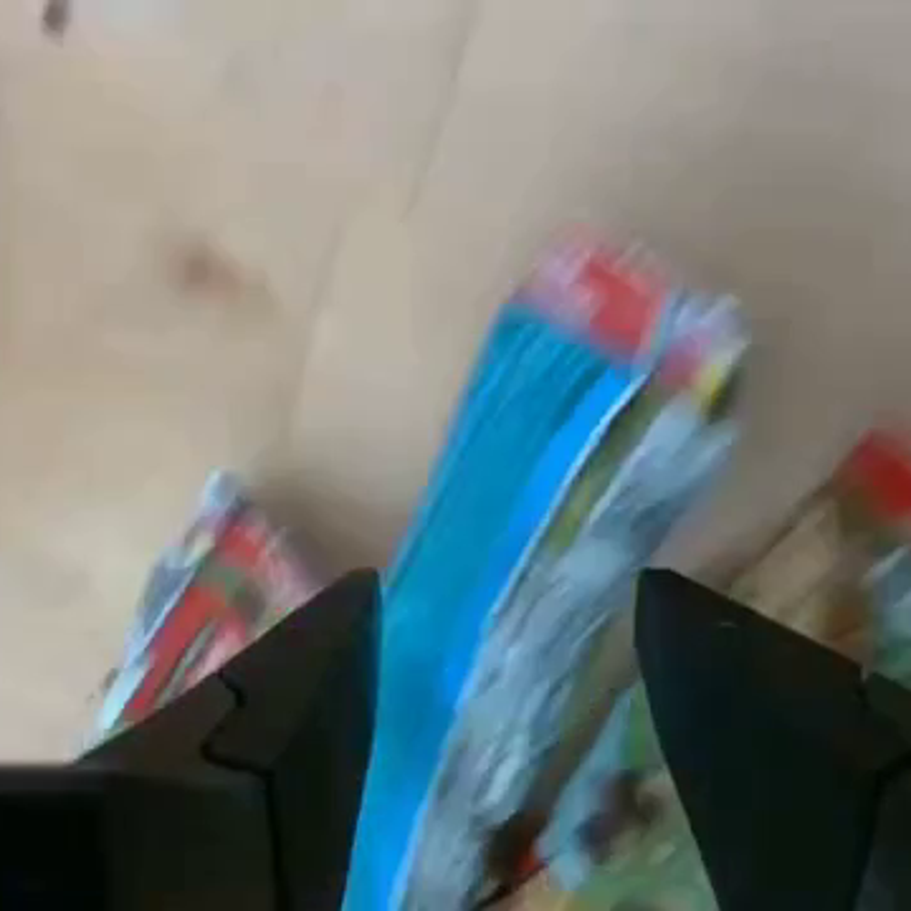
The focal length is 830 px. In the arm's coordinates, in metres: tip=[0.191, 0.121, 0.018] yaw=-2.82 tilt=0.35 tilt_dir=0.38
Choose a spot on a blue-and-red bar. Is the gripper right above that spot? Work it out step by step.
Blue-and-red bar: pixel (557, 532)
Going straight down, the gripper lands at: (529, 568)
Error right in the image: about 0.003 m
Error up in the image: about 0.005 m
Image right, in the arm's axes = (cos(yaw), sin(yaw)) = (cos(-2.82), sin(-2.82)) = (-0.949, -0.316)
Image up, in the arm's axes = (-sin(yaw), cos(yaw)) = (0.316, -0.949)
Move = error right * image right + error up * image up = 0.003 * (-0.949, -0.316) + 0.005 * (0.316, -0.949) = (-0.001, -0.006) m
Goal = tip + move = (0.191, 0.121) + (-0.001, -0.006) = (0.190, 0.115) m
Distance to move = sqrt((-0.001)^2 + (-0.006)^2) = 0.006 m
Lined up (within 0.02 m)? 0.006 < 0.02, so yes
